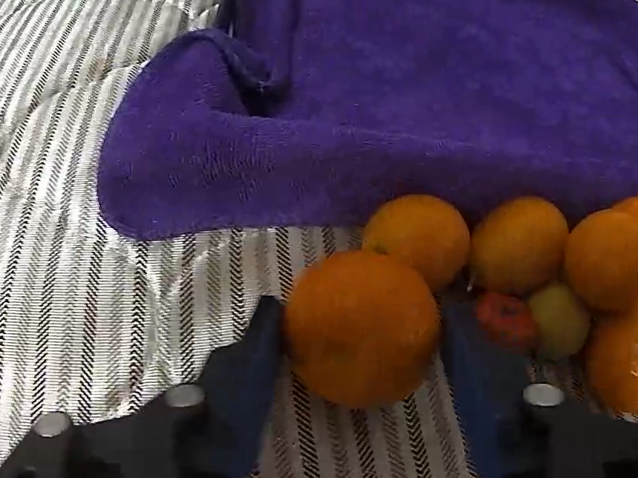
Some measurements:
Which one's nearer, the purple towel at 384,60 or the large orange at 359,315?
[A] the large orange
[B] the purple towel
[A] the large orange
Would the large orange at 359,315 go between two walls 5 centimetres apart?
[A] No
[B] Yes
[B] Yes
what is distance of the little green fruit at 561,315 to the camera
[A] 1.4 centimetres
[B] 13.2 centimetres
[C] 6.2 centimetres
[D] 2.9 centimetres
[B] 13.2 centimetres
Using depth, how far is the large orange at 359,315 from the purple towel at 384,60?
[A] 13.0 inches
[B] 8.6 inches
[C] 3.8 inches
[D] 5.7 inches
[D] 5.7 inches
